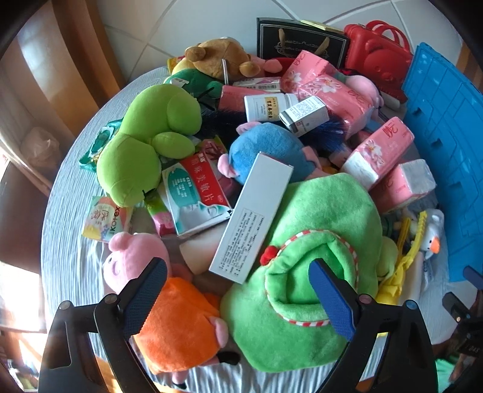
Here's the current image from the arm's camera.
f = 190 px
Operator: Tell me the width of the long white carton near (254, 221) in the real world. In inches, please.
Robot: roughly 1.6 inches
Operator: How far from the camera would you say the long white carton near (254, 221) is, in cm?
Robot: roughly 18.3 centimeters
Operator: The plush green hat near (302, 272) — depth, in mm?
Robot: roughly 155 millimeters
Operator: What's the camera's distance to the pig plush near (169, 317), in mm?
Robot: roughly 155 millimeters
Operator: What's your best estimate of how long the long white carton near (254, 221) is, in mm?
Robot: roughly 131 millimeters
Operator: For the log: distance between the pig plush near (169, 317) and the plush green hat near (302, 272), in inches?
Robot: roughly 5.4 inches
